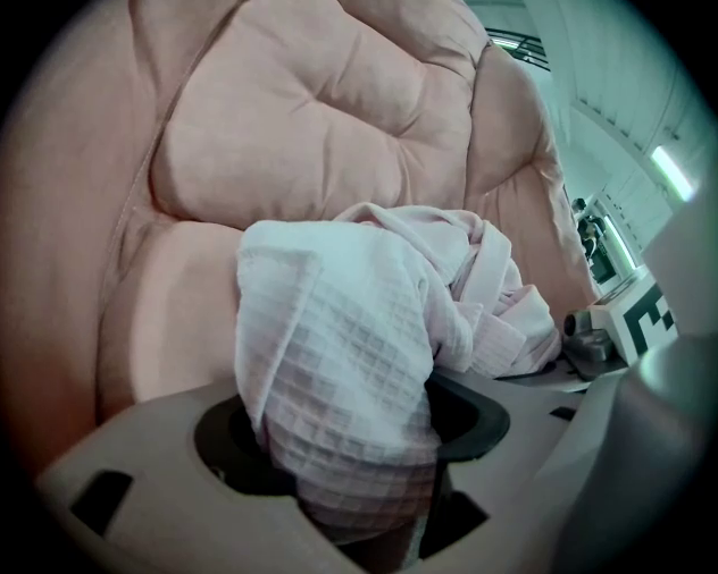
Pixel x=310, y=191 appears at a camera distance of 12.5 centimetres.
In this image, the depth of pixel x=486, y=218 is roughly 20.8 centimetres.
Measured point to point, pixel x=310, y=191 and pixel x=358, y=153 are 6.4 centimetres apart.
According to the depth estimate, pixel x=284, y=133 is 9.5 centimetres from the camera.
